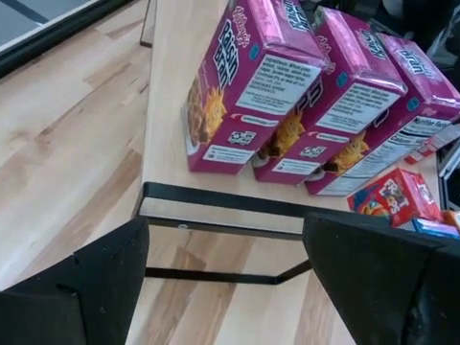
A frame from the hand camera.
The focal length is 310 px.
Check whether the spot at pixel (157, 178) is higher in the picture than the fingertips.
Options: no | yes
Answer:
yes
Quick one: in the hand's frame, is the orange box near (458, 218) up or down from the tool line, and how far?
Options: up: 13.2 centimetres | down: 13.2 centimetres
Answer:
down: 13.2 centimetres
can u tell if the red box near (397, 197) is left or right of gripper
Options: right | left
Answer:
right
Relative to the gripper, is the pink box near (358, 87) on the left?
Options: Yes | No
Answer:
No
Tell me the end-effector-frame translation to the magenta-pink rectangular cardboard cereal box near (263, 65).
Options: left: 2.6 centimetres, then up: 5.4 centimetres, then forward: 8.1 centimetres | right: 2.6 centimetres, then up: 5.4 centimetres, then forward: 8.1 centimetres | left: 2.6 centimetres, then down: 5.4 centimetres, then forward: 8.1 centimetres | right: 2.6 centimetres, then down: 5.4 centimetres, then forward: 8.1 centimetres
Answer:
right: 2.6 centimetres, then up: 5.4 centimetres, then forward: 8.1 centimetres
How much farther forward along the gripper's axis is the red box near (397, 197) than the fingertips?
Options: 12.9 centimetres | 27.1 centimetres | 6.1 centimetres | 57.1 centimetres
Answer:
27.1 centimetres
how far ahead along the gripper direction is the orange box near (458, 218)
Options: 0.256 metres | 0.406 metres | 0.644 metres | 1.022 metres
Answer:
0.256 metres
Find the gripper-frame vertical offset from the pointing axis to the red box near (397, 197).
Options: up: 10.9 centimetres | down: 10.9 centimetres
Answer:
down: 10.9 centimetres
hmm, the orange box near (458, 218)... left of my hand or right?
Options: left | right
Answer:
right
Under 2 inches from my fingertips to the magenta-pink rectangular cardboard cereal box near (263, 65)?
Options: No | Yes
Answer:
No
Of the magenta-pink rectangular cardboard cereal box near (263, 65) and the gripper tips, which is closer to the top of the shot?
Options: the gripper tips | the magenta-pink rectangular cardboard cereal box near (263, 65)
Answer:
the magenta-pink rectangular cardboard cereal box near (263, 65)
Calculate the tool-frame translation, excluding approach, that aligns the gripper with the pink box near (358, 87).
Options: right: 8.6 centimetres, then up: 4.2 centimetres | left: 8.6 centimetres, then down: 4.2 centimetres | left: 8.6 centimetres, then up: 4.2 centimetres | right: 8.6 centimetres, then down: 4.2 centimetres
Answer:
right: 8.6 centimetres, then up: 4.2 centimetres
